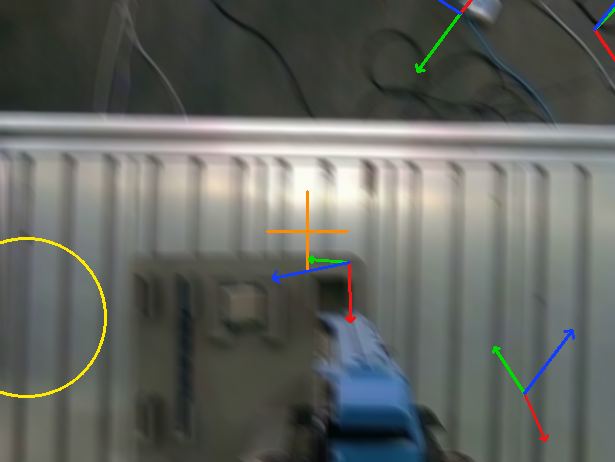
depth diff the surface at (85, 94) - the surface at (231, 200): 880 millimeters
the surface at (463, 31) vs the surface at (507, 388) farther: The surface at (463, 31)
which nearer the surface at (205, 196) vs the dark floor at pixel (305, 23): The surface at (205, 196)
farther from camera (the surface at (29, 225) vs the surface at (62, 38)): The surface at (62, 38)
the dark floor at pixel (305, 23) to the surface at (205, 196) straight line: 1011 millimeters
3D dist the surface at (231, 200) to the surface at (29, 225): 195 millimeters
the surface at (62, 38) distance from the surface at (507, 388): 1403 millimeters
